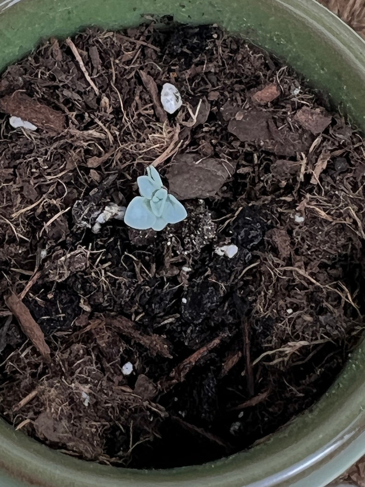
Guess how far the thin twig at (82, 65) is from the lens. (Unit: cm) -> 19.6
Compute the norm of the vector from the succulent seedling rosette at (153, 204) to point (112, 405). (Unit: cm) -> 5.4
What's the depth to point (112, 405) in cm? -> 18.6
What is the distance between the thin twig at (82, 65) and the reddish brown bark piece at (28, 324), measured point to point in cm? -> 7.3
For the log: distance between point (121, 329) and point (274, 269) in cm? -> 4.5
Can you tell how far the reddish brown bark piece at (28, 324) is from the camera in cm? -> 18.9
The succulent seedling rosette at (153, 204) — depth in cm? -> 18.5
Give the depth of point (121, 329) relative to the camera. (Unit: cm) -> 19.2
